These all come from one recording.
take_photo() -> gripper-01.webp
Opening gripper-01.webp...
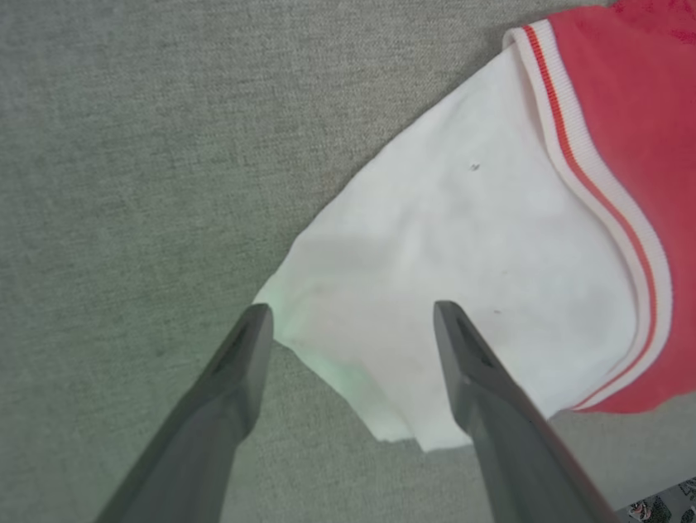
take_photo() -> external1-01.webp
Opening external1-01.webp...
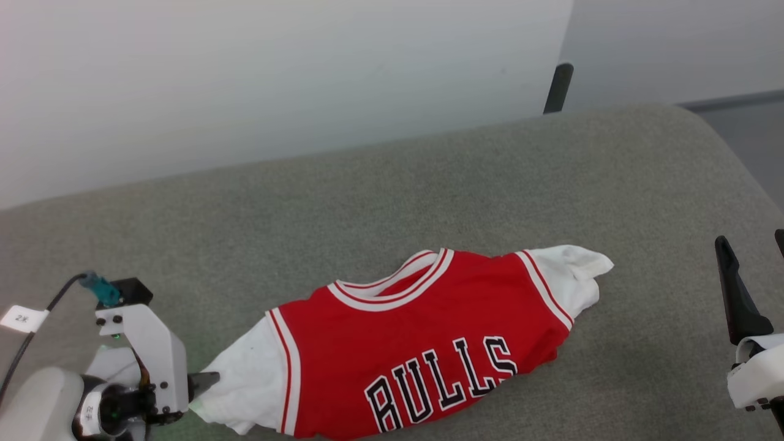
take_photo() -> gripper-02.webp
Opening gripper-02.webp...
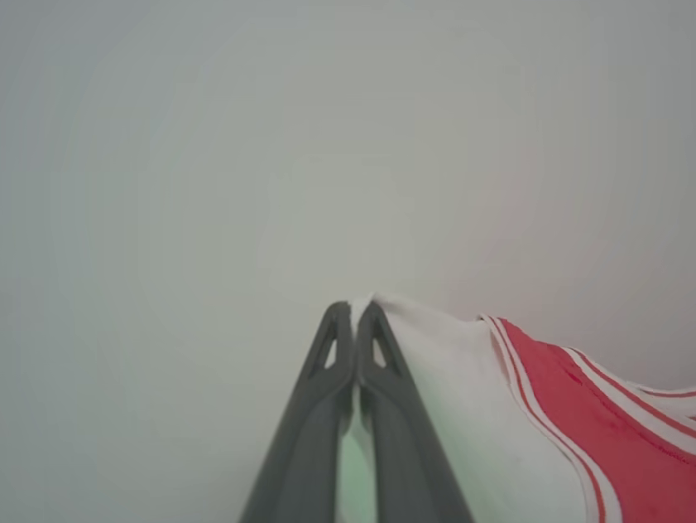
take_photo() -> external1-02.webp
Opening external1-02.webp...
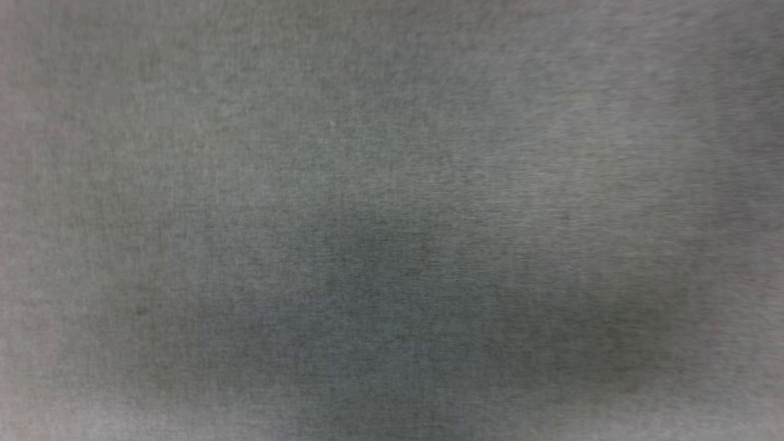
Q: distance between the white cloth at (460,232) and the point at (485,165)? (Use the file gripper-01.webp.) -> about 0.023 meters
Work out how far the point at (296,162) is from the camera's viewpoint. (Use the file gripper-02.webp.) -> about 0.203 meters
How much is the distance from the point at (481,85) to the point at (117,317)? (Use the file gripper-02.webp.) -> about 0.220 meters
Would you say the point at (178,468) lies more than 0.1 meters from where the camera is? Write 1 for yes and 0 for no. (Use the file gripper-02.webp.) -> 1
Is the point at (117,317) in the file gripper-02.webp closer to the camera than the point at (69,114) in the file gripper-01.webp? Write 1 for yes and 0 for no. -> 0
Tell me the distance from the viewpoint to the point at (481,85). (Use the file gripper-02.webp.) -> about 0.208 meters
